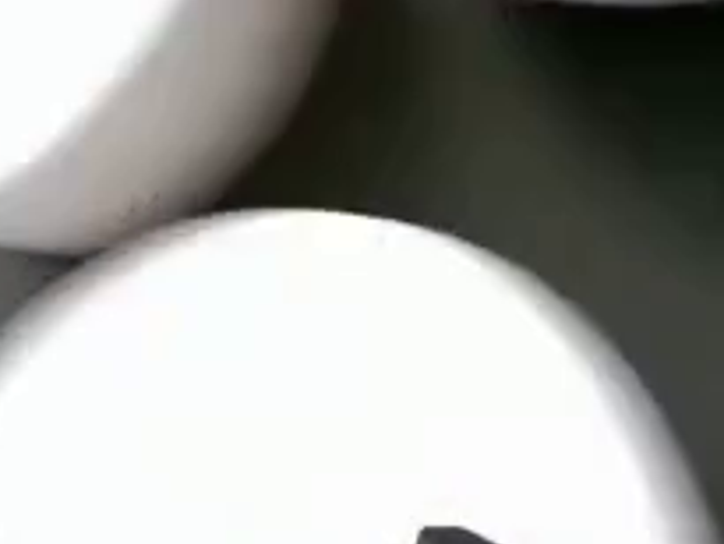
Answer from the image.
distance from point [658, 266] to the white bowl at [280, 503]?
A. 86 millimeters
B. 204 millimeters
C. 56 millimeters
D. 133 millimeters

A. 86 millimeters

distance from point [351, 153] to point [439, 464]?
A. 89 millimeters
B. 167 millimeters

A. 89 millimeters

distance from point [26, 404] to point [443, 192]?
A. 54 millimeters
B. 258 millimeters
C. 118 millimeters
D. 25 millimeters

C. 118 millimeters

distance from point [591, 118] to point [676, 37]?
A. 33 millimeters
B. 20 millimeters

B. 20 millimeters

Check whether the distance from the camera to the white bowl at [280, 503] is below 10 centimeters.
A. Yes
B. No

B. No

